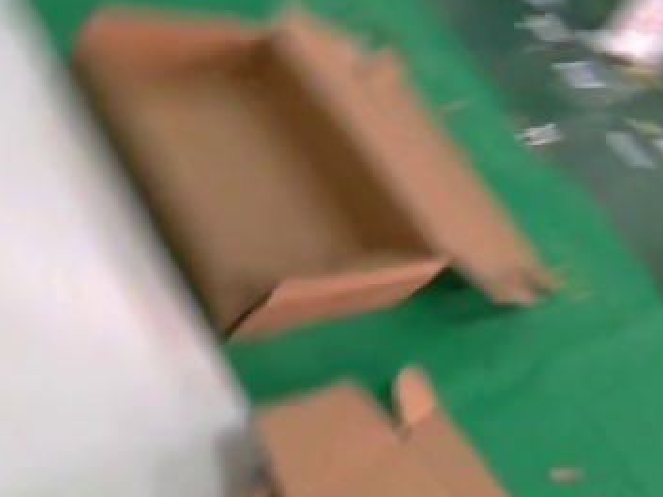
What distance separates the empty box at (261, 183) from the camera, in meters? 0.572 m
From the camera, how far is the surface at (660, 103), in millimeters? 3882 mm
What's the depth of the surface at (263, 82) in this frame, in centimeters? 64.4 cm
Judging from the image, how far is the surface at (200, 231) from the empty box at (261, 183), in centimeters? 14.6 cm
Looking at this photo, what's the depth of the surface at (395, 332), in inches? 21.7 in
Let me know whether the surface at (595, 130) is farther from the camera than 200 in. No
